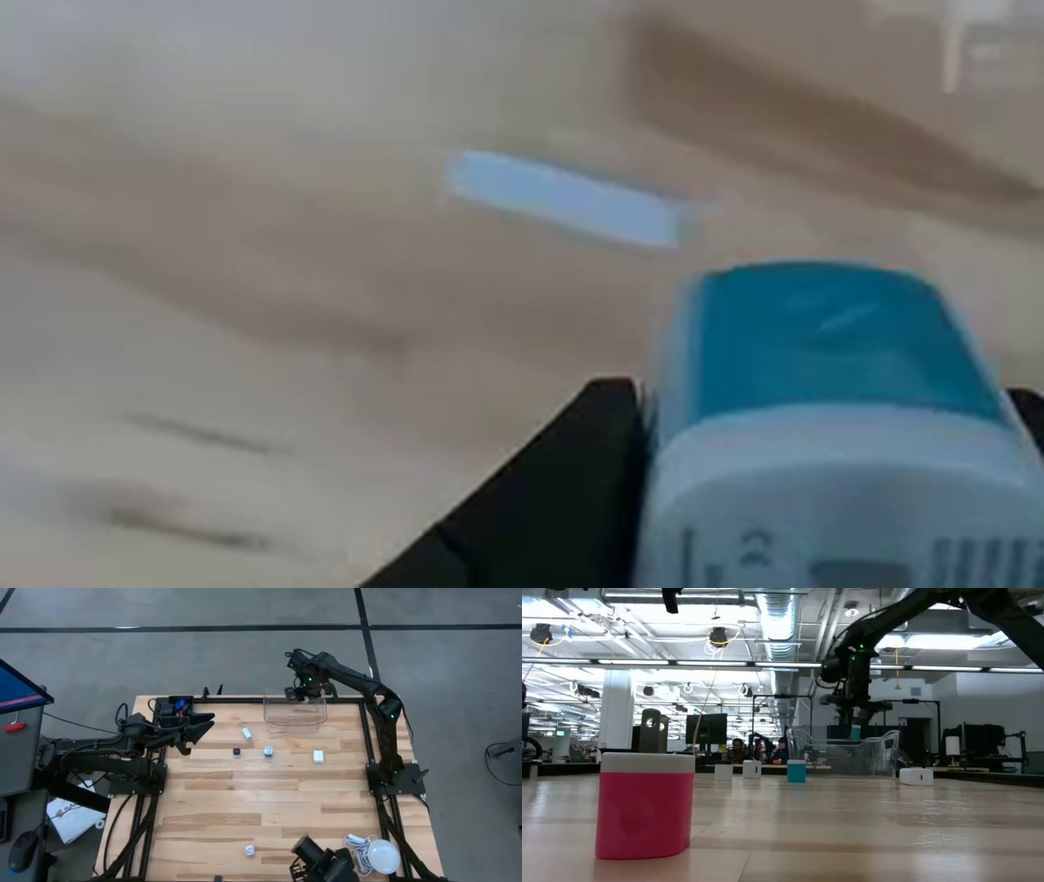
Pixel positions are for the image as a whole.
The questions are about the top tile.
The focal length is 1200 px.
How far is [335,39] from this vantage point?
21.4 centimetres

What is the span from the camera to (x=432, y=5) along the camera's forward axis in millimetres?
209

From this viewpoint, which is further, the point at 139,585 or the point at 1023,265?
the point at 139,585

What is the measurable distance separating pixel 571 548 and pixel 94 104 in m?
0.177

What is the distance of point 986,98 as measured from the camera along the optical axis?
0.194 m

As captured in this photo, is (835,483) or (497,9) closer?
(835,483)

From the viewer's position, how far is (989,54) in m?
0.192

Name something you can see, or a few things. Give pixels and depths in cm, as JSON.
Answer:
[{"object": "small teal-and-white charger block", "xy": [842, 560], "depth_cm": 7.8}]

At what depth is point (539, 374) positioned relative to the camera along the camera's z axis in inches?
8.83

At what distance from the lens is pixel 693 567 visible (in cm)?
7.9

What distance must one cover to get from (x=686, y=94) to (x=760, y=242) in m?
0.029

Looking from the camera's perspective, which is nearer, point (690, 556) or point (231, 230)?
point (690, 556)

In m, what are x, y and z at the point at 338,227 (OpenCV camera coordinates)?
(-0.032, -0.012, 0.223)

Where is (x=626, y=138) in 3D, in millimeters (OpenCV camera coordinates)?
(19, -27, 208)

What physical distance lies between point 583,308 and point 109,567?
0.110 m

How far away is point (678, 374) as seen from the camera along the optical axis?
9.1 centimetres

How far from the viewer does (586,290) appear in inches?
8.57
